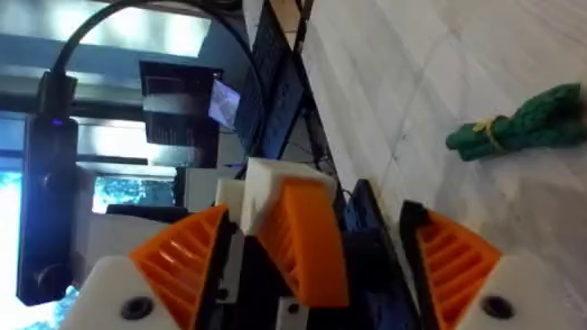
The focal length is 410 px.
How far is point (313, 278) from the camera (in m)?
0.155
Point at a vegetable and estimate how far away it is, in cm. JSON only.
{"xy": [527, 124], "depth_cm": 23.2}
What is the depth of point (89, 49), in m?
2.974
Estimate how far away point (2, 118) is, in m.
3.201
